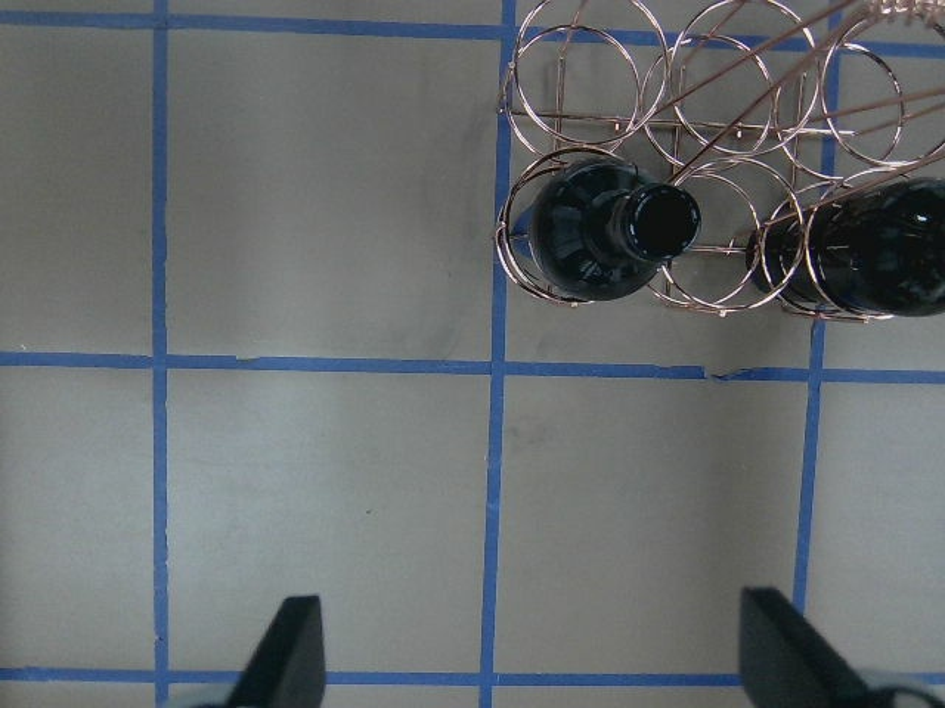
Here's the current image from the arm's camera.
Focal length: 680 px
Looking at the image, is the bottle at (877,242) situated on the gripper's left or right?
right

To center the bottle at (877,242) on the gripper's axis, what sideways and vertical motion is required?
right by 19.2 centimeters, then up by 9.8 centimeters

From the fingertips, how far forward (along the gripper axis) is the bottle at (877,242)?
approximately 19.5 centimeters

